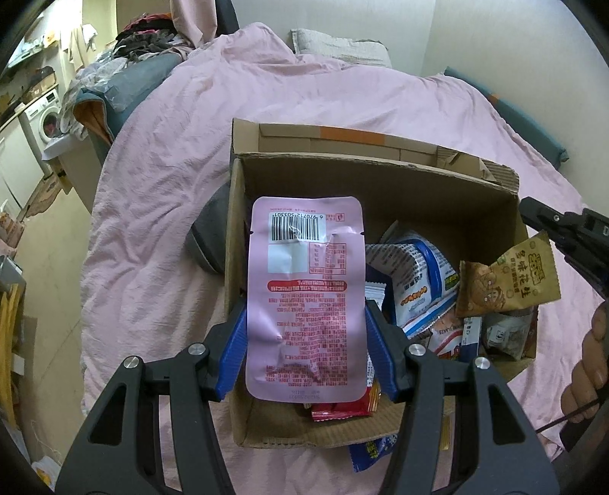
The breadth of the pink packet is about 2.2 inches.
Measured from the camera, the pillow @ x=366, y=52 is 40.8 inches away.
